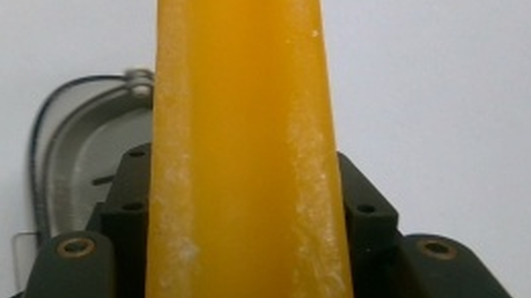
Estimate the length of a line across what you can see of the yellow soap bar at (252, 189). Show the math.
Physical size ~ 3.2 cm
Endpoints: (152, 189), (338, 189)
Apparent size = 338 - 152 = 186 px
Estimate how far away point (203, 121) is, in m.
0.079
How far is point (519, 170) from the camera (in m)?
0.223
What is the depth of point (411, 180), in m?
0.211
